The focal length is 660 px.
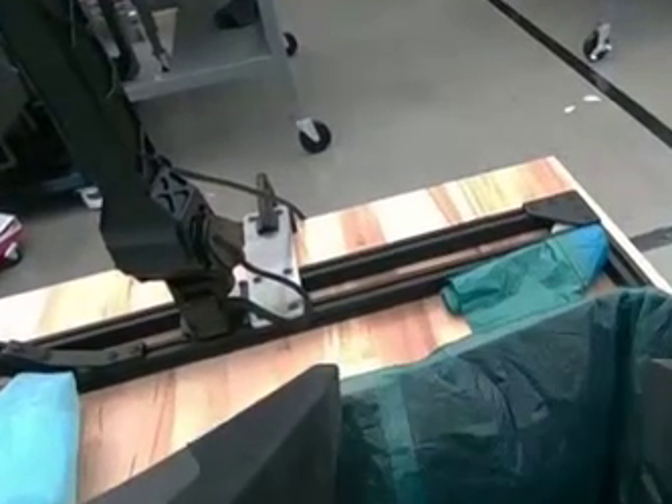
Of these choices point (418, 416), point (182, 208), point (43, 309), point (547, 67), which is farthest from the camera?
point (547, 67)

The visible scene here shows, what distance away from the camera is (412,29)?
133.72 inches

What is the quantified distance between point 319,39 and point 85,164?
324.5 centimetres

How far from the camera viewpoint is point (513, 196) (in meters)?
0.703

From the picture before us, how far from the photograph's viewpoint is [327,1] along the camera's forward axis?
403.2 centimetres

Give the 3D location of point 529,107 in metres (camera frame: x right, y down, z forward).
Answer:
(0.757, -0.562, 2.483)

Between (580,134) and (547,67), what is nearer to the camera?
(580,134)

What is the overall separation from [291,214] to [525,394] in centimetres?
52.7

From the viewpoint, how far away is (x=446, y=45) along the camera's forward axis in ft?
10.292

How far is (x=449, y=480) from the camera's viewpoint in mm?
239

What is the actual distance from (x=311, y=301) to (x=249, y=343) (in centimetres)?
6.9

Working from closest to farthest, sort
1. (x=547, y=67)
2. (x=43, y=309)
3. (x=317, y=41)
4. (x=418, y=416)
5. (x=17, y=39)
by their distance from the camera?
(x=418, y=416) → (x=17, y=39) → (x=43, y=309) → (x=547, y=67) → (x=317, y=41)

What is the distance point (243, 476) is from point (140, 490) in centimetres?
1.0

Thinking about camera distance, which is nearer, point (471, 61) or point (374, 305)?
point (374, 305)

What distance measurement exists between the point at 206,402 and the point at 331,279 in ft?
0.541

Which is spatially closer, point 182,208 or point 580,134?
point 182,208

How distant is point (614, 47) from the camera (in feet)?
9.001

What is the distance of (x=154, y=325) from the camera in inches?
25.50

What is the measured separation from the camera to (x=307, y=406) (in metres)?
0.090

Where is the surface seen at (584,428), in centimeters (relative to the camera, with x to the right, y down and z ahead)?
(10.0, 7.1, 24.9)

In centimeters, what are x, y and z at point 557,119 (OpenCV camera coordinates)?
(83.2, -49.5, 236.9)

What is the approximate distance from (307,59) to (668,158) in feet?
6.299

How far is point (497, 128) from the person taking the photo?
7.905 ft
